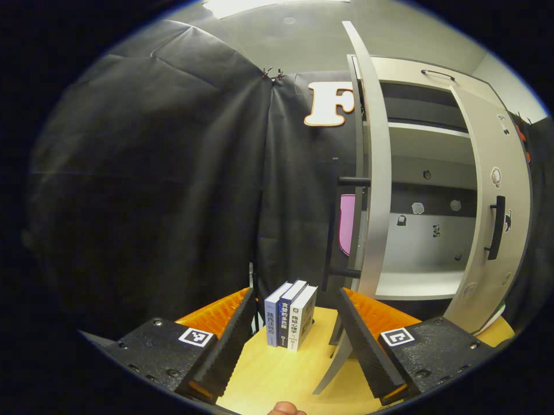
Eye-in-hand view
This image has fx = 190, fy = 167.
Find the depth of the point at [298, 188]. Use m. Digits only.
0.743
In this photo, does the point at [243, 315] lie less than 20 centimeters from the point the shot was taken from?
Yes
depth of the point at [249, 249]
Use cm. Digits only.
70.8
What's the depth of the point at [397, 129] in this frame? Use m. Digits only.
0.319
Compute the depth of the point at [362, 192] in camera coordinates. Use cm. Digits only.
33.0
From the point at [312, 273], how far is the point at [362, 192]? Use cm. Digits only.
53.5
